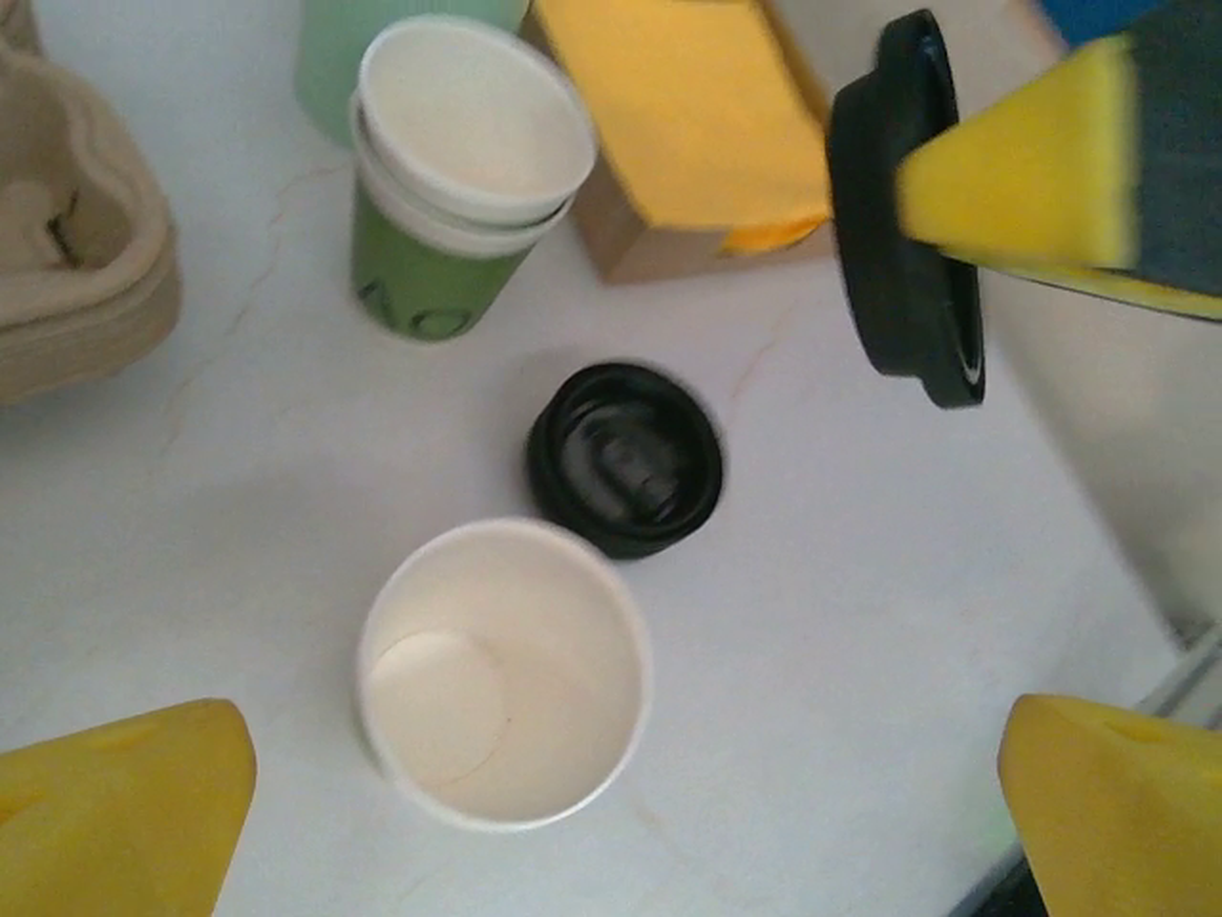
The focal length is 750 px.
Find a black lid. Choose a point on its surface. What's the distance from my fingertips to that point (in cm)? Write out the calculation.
Where the fingertips would meet: pixel (624, 737), depth ≈ 9.4 cm
Black lid: pixel (621, 449), depth ≈ 35.8 cm
Forward = object depth - fingertip depth = 35.8 - 9.4 = 26.4 cm
Right of the fingertips ≈ 0.3 cm
Down from the fingertips ≈ -3.8 cm
Total distance = sqrt(forward^2 + right^2 + down^2) = sqrt(26.4^2 + 0.3^2 + (-3.8)^2) = 26.7 cm
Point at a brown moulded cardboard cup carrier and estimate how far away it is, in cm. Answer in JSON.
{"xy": [90, 291], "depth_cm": 22.8}
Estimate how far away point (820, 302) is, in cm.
51.5
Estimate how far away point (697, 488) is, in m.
0.35
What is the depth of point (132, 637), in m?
0.27
